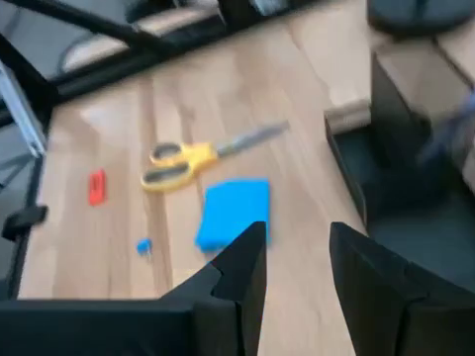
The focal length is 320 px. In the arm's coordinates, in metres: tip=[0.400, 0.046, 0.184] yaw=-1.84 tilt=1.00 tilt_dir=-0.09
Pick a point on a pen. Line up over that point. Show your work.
Pen: at (464, 109)
Going straight down, the gripper lands at: (341, 333)
Gap right in the picture ≈ 0.112 m
Gap up in the picture ≈ 0.125 m
Picture right, in the arm's axes = (cos(yaw), sin(yaw)) = (cos(-1.84), sin(-1.84)) = (-0.266, -0.964)
Picture up, in the arm's axes = (-sin(yaw), cos(yaw)) = (0.964, -0.266)
Move = gap right * picture right + gap up * picture up = 0.112 * (-0.266, -0.964) + 0.125 * (0.964, -0.266) = (0.091, -0.141) m
Goal = tip + move = (0.400, 0.046) + (0.091, -0.141) = (0.491, -0.095) m
Distance to move = sqrt(0.091^2 + (-0.141)^2) = 0.168 m
Already lined up (within 0.02 m)? 0.168 >= 0.02, so no
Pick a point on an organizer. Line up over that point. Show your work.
Organizer: at (423, 188)
Going straight down, the gripper lands at: (341, 333)
Gap right in the picture ≈ 0.091 m
Gap up in the picture ≈ 0.116 m
Picture right, in the arm's axes = (cos(yaw), sin(yaw)) = (cos(-1.84), sin(-1.84)) = (-0.266, -0.964)
Picture up, in the arm's axes = (-sin(yaw), cos(yaw)) = (0.964, -0.266)
Move = gap right * picture right + gap up * picture up = 0.091 * (-0.266, -0.964) + 0.116 * (0.964, -0.266) = (0.088, -0.119) m
Goal = tip + move = (0.400, 0.046) + (0.088, -0.119) = (0.488, -0.073) m
Distance to move = sqrt(0.088^2 + (-0.119)^2) = 0.148 m
Already lined up (within 0.02 m)? 0.148 >= 0.02, so no
